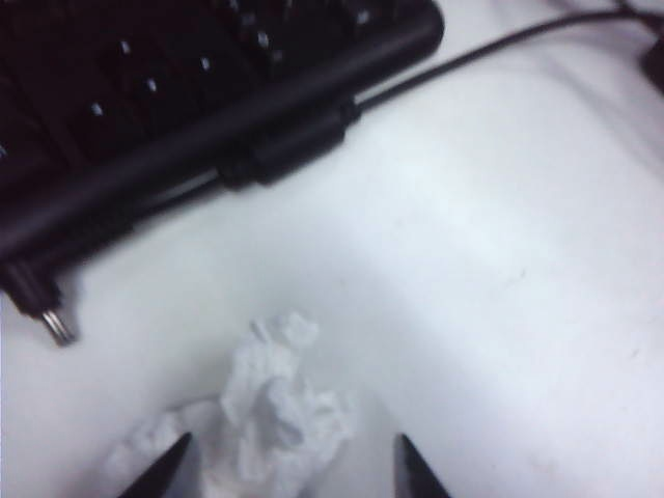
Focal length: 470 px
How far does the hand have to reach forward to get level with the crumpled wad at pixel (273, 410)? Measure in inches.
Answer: 0.5 inches
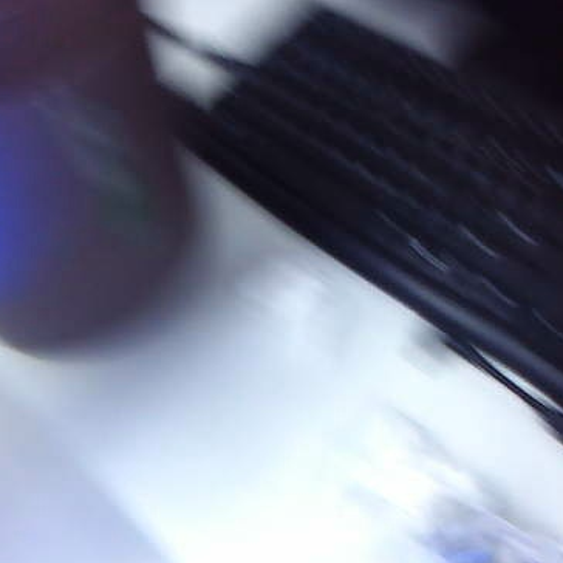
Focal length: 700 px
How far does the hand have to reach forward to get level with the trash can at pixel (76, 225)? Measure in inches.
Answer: 8.6 inches
